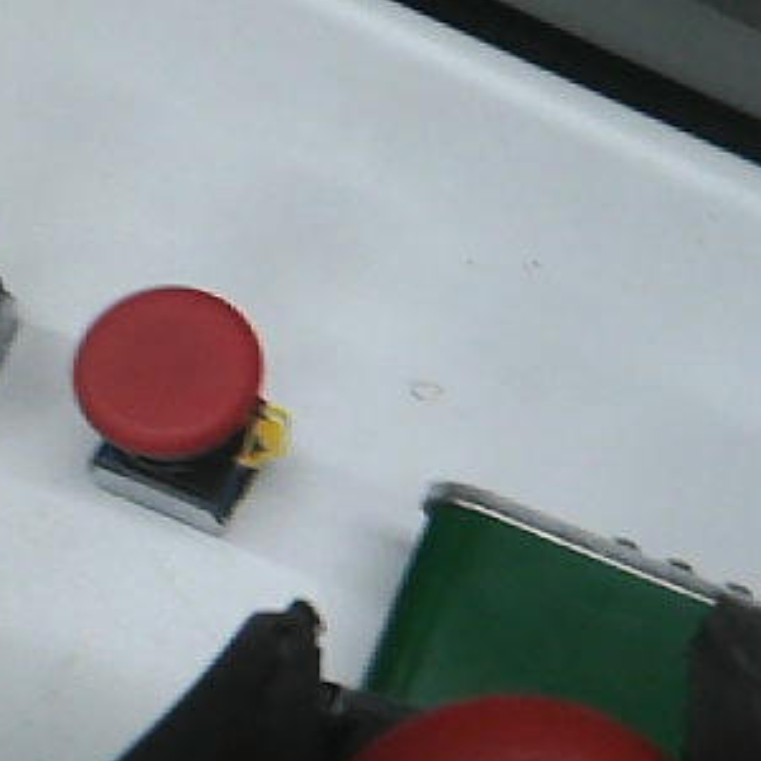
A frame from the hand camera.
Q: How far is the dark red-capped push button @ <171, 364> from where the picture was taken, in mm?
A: 260mm
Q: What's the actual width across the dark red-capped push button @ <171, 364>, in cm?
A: 4cm
